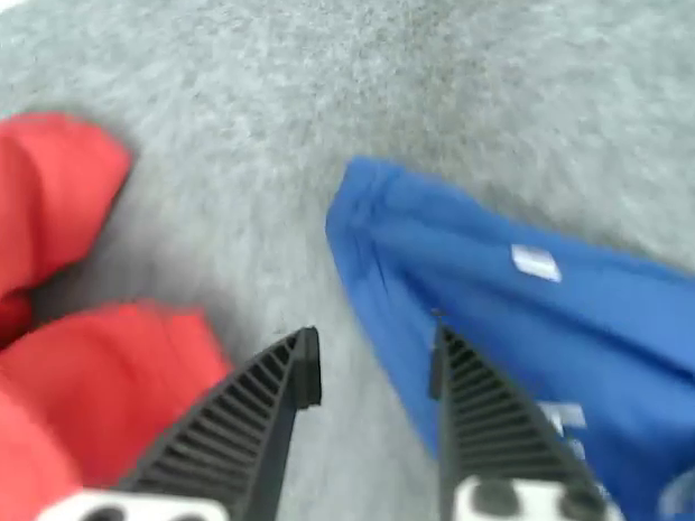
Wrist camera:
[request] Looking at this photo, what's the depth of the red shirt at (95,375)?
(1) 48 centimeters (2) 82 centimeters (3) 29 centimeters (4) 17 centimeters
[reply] 4
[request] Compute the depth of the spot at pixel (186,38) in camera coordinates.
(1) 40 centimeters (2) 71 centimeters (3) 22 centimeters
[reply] 3
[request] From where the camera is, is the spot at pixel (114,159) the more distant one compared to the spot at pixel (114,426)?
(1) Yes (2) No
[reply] 1
